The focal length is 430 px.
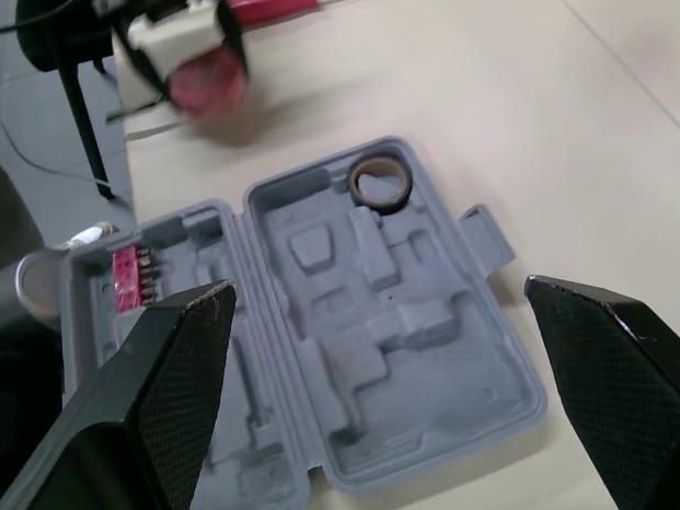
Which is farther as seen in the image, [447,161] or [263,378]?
[447,161]

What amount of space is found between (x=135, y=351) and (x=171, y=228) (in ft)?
0.785

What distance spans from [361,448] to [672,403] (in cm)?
18.9

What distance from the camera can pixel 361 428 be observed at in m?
0.230

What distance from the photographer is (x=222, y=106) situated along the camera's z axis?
322 mm

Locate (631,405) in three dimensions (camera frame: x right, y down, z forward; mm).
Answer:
(45, 23, 65)

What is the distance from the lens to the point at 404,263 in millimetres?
267

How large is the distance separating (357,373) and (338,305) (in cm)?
4.2

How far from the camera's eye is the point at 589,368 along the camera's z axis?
2.99 inches

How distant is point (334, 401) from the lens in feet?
0.750

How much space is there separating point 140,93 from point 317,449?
0.323 meters

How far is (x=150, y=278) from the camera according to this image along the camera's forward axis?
0.283 metres

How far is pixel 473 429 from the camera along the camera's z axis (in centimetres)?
21.9

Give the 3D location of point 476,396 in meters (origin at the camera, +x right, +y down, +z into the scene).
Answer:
(0.075, 0.077, 0.232)

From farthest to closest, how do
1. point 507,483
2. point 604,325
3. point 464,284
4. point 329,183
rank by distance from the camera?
1. point 329,183
2. point 464,284
3. point 507,483
4. point 604,325

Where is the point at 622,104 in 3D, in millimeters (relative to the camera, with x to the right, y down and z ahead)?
(210, -112, 315)

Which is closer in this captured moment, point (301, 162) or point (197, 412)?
point (197, 412)

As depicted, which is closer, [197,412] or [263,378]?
[197,412]

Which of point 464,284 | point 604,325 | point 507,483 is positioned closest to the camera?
point 604,325

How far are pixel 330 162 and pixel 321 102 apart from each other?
7.6 cm

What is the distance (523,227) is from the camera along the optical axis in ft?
0.904

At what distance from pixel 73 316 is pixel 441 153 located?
268 millimetres

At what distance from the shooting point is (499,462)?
0.217 m
